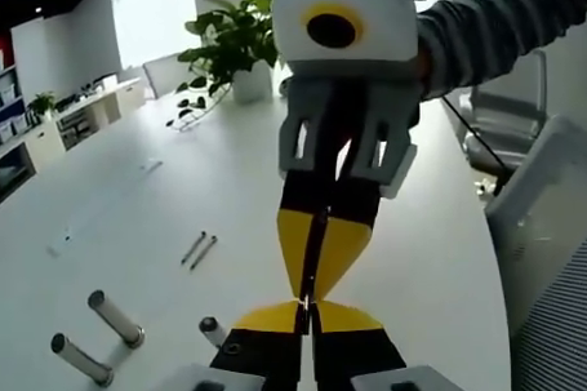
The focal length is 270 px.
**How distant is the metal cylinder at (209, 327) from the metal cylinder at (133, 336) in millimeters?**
111 mm.

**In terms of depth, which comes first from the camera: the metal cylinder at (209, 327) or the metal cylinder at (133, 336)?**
The metal cylinder at (209, 327).

